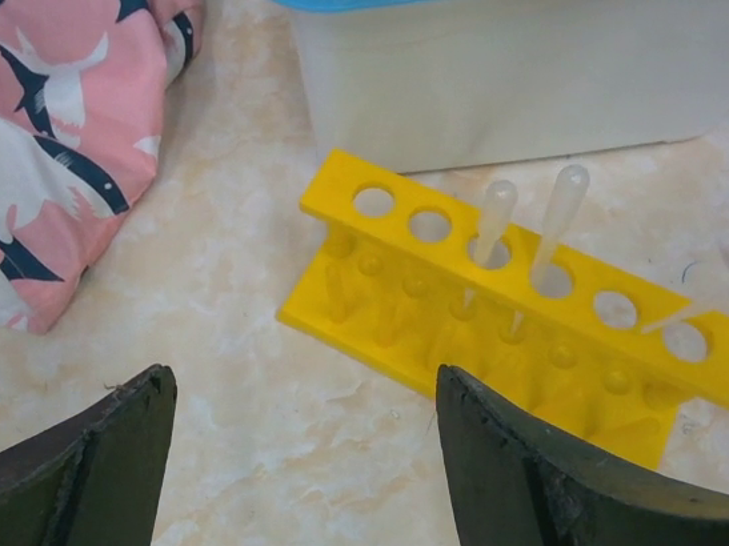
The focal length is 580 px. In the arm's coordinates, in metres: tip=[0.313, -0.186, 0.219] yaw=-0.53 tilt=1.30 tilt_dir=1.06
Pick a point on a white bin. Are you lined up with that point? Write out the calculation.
White bin: at (461, 76)
Where the gripper would land if lowered vertically: (333, 484)
Gap right in the image: about 0.078 m
Gap up in the image: about 0.197 m
Image right, in the arm's axes = (cos(yaw), sin(yaw)) = (cos(-0.53), sin(-0.53)) = (0.863, -0.506)
Image up, in the arm's axes = (-sin(yaw), cos(yaw)) = (0.506, 0.863)
Move = gap right * image right + gap up * image up = 0.078 * (0.863, -0.506) + 0.197 * (0.506, 0.863) = (0.167, 0.131) m
New position = tip + move = (0.313, -0.186) + (0.167, 0.131) = (0.480, -0.055) m
Distance to move = sqrt(0.167^2 + 0.131^2) = 0.212 m
Lined up (within 0.02 m)? 0.212 >= 0.02, so no
